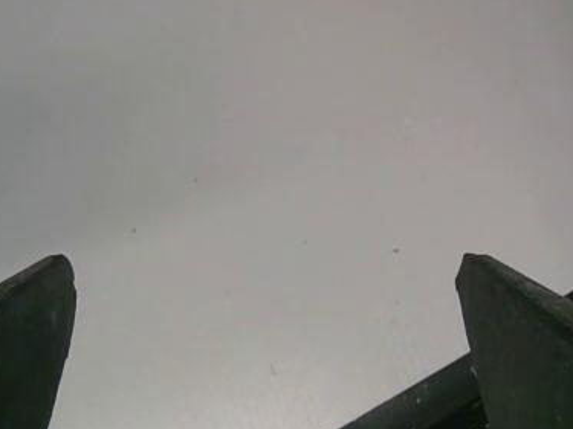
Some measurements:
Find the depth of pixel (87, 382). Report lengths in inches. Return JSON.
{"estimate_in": 10.5}
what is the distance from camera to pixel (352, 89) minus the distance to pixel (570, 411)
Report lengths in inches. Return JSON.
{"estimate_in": 10.2}
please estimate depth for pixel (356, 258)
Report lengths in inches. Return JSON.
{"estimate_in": 13.5}
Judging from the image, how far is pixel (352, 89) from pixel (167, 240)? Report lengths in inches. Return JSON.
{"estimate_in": 5.3}
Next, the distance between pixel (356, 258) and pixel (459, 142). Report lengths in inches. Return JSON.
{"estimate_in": 4.2}
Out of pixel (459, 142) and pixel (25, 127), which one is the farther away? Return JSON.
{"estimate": "pixel (459, 142)"}
